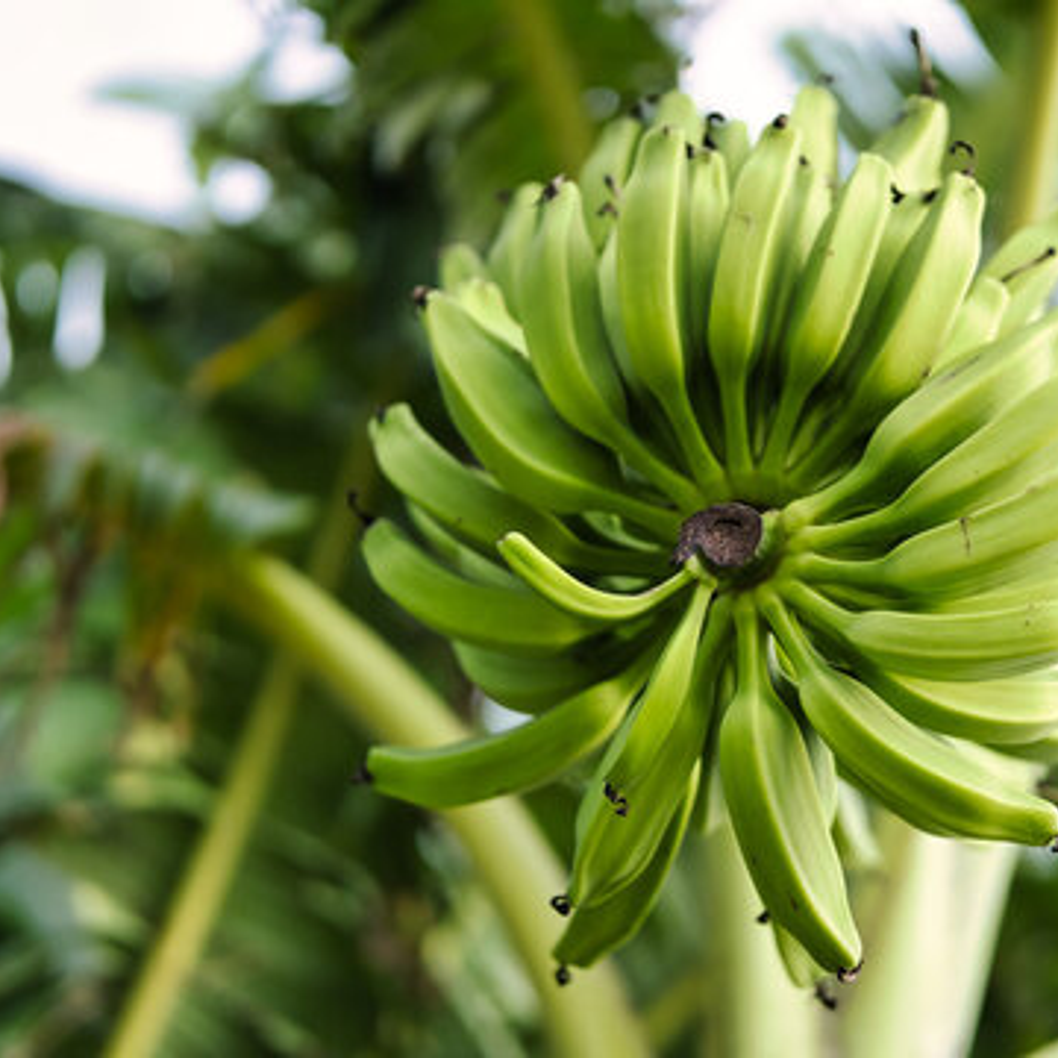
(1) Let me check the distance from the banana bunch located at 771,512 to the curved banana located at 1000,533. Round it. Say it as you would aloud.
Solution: Ten centimetres.
